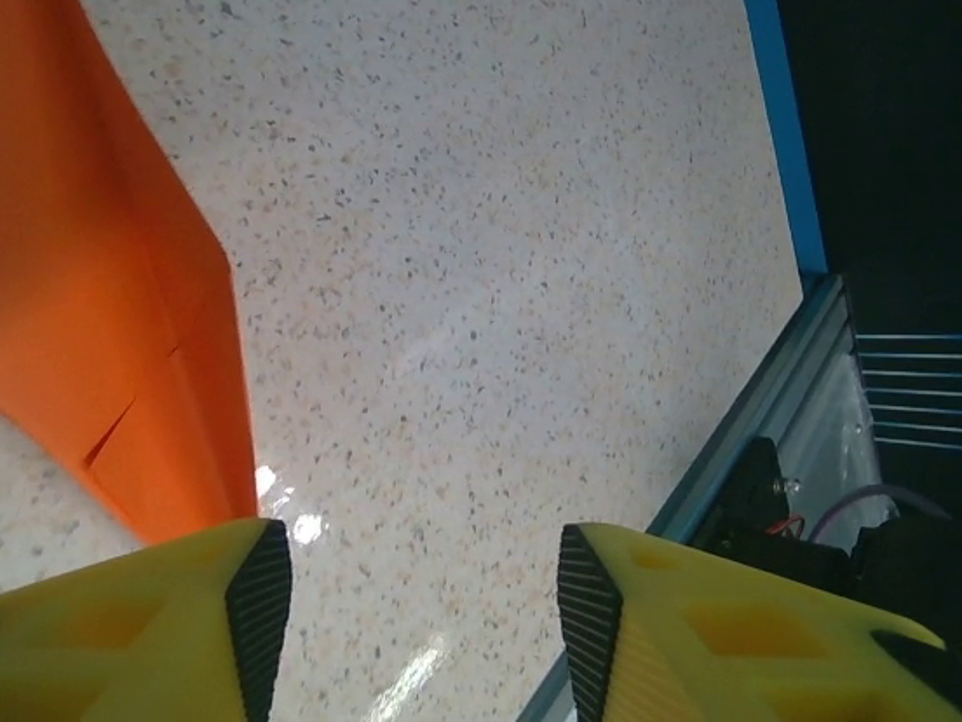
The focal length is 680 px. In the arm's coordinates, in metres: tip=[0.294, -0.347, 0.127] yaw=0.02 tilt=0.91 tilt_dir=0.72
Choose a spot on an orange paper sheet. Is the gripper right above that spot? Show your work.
Orange paper sheet: at (33, 229)
Where the gripper would land: (124, 455)
Error right in the picture ≈ -0.023 m
Error up in the picture ≈ 0.056 m
Picture right, in the arm's axes = (cos(yaw), sin(yaw)) = (cos(0.02), sin(0.02)) = (1.000, 0.020)
Picture up, in the arm's axes = (-sin(yaw), cos(yaw)) = (-0.020, 1.000)
Move = error right × picture right + error up × picture up = -0.023 × (1.000, 0.020) + 0.056 × (-0.020, 1.000) = (-0.024, 0.056) m
New position = tip + move = (0.294, -0.347) + (-0.024, 0.056) = (0.270, -0.291) m
Distance to move = √((-0.024)² + 0.056²) = 0.061 m
Lined up (within 0.02 m)? 0.061 ≥ 0.02, so no
